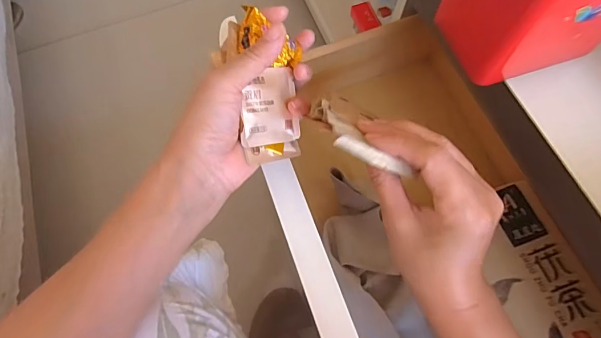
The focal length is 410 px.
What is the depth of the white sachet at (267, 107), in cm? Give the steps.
Edges: (270, 67), (270, 144)
Physical size ~ 5.6 cm
Size in the image = 144 - 67 = 77 px
Depth = focal length * physical size / size in the image = 410 * 5.6 / 77 = 29.8 cm
